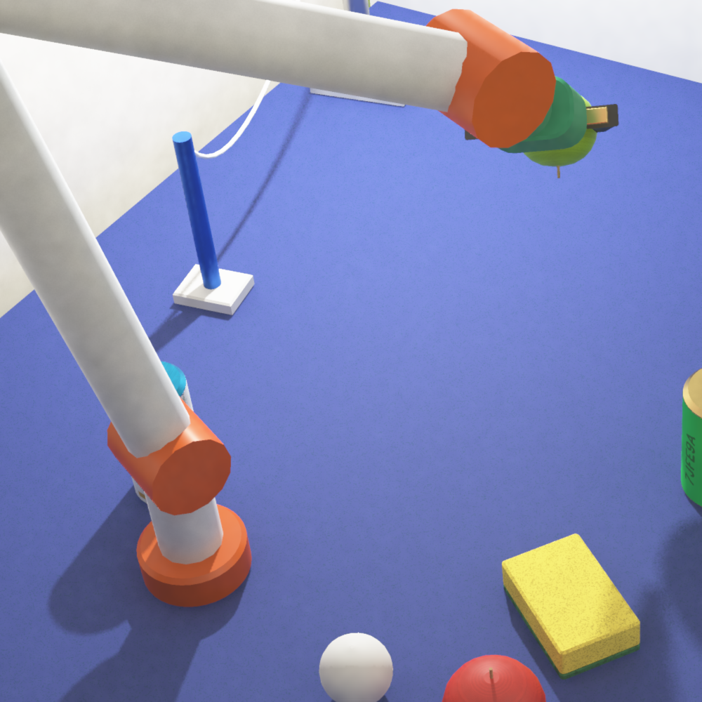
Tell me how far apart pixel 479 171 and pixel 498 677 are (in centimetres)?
73.4

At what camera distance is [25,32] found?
3.484 ft

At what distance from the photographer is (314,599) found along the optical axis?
1426 mm

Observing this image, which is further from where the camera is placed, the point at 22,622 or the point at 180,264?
the point at 180,264

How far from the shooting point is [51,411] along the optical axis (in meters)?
1.638

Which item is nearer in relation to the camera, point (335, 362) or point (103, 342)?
point (103, 342)

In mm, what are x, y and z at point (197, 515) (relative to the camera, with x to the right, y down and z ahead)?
(-124, 133, 1393)

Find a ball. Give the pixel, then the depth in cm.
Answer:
(356, 669), 130.2 cm

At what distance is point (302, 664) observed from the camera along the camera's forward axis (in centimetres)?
137.6

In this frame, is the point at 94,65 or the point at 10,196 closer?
the point at 10,196

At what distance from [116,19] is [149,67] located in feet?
2.759

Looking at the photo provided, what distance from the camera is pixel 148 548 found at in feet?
4.729

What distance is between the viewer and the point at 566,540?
139.9cm

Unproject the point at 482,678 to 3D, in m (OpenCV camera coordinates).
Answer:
(0.096, 0.238, 1.258)

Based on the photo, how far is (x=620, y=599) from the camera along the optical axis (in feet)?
4.421

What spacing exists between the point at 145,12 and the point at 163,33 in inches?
0.68

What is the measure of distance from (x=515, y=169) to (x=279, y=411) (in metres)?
0.426

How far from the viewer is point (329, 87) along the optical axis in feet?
3.738
